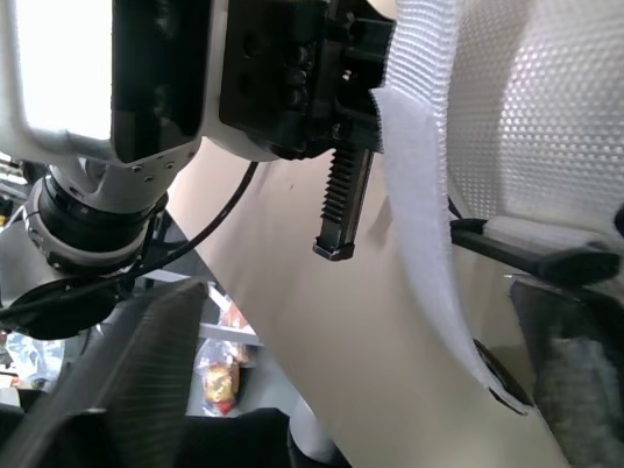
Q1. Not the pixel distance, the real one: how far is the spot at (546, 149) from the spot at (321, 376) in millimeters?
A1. 135 millimetres

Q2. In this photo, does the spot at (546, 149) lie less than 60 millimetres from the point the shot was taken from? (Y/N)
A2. N

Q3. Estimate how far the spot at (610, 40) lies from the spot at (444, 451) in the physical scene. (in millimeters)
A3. 114 millimetres

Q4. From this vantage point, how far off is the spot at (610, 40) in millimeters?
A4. 77 millimetres

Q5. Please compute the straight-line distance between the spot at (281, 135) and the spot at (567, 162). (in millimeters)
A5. 70 millimetres

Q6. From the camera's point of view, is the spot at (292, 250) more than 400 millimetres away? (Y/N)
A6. N

